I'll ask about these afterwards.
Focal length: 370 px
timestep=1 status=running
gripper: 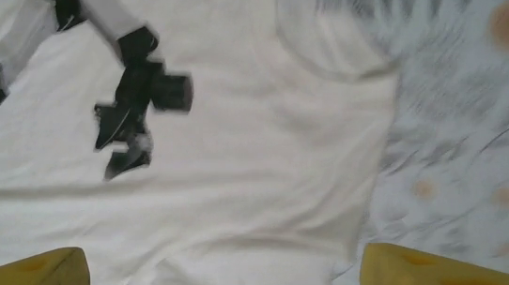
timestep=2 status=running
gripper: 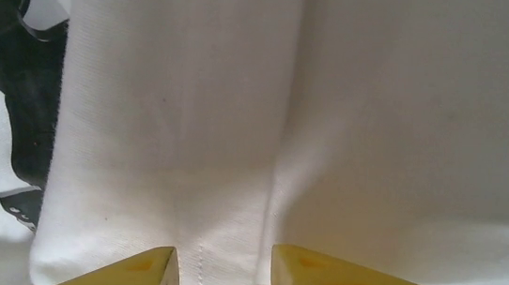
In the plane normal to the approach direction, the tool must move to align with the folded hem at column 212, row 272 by 0.1 inches left and 0.6 inches down.
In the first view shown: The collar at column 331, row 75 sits 11.9 inches from the camera.
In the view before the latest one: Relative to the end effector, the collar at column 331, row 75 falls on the right.
